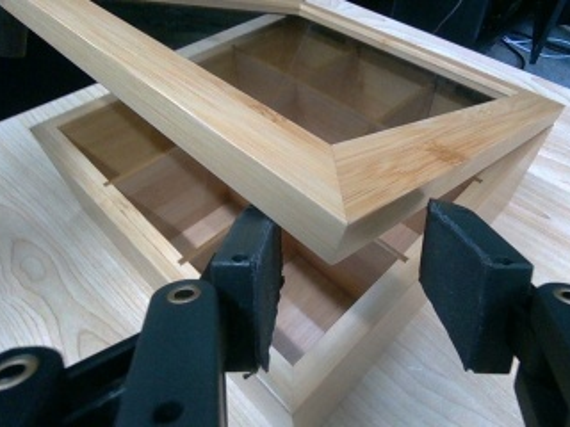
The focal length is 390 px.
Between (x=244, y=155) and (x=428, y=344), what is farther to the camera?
(x=428, y=344)

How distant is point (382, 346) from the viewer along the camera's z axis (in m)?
0.197

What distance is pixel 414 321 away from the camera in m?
0.227

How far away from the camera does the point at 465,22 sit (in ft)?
4.421

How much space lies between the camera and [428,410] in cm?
19.5

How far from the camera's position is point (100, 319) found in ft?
0.789

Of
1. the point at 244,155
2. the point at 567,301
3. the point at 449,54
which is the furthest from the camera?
the point at 449,54

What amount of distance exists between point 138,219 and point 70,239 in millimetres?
121

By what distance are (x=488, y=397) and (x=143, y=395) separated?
8.17 inches

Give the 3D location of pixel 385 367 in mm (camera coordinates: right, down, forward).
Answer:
(56, 85, 210)

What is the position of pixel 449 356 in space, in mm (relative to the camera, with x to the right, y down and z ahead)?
(93, 81, 211)

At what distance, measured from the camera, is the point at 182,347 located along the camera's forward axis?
57 mm

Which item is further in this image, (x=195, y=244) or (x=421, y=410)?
(x=195, y=244)

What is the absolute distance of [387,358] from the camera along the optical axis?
213mm

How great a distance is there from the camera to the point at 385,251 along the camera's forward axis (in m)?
0.175

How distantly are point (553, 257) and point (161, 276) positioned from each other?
0.248 meters

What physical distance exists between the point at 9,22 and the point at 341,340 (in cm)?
20.6

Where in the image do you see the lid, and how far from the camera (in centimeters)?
(232,134), 9.5 centimeters
